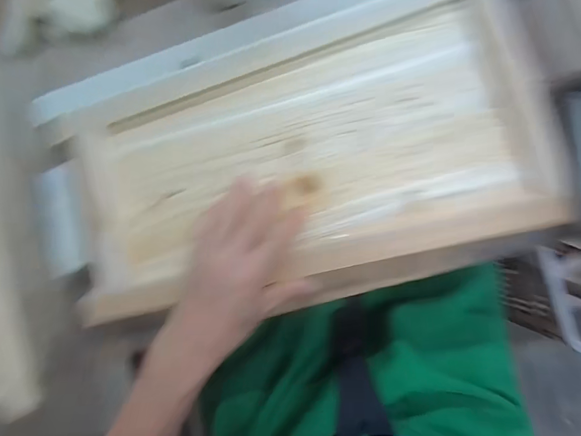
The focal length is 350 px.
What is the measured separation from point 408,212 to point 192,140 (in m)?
0.223

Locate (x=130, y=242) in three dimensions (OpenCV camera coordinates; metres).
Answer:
(-0.153, 0.024, 0.341)

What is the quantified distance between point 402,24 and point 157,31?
0.845 ft

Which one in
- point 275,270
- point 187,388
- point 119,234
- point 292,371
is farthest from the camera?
point 292,371

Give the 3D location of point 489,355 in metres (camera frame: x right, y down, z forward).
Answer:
(0.223, 0.154, 0.383)

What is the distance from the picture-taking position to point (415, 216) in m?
0.314

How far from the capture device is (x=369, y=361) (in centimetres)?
36.9

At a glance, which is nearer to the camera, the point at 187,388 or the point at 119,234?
the point at 187,388

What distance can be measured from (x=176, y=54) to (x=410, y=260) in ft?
0.982

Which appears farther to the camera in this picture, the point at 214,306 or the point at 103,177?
the point at 103,177

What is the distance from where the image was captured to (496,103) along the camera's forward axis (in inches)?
12.47

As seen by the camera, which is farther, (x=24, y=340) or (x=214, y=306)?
(x=24, y=340)

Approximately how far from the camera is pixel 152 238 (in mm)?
342

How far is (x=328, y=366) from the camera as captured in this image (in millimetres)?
398

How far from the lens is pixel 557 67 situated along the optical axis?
0.306 metres

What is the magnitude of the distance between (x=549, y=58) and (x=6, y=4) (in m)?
0.533

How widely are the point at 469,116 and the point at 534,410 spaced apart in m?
0.957

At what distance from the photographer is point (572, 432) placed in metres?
0.841

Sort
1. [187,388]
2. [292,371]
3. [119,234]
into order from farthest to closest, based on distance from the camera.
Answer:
[292,371]
[119,234]
[187,388]

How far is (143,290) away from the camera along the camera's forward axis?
0.337 m

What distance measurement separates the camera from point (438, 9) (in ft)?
1.096

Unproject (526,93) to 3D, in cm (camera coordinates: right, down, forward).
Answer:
(21.5, -11.4, 31.1)

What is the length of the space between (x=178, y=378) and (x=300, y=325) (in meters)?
0.200
